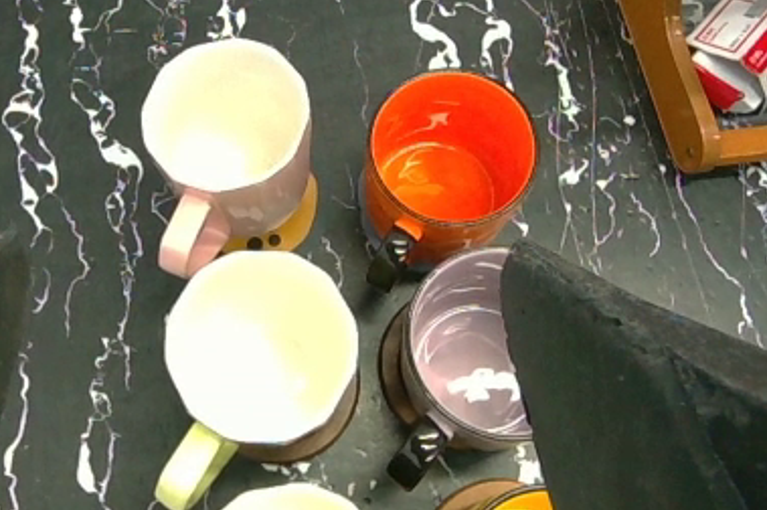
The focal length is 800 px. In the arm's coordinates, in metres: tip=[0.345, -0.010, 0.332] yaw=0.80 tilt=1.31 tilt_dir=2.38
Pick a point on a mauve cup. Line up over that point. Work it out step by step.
Mauve cup: at (454, 353)
Where the gripper would land: (284, 400)
Gap right in the picture ~ 0.091 m
Gap up in the picture ~ 0.038 m
Picture right, in the arm's axes = (cos(yaw), sin(yaw)) = (cos(0.80), sin(0.80)) = (0.697, 0.717)
Picture up, in the arm's axes = (-sin(yaw), cos(yaw)) = (-0.717, 0.697)
Move = gap right * picture right + gap up * picture up = 0.091 * (0.697, 0.717) + 0.038 * (-0.717, 0.697) = (0.036, 0.092) m
Target = tip + move = (0.345, -0.010) + (0.036, 0.092) = (0.381, 0.082) m
Distance to move = sqrt(0.036**2 + 0.092**2) = 0.099 m
Lined up before moving (within 0.02 m)? 0.099 >= 0.02, so no
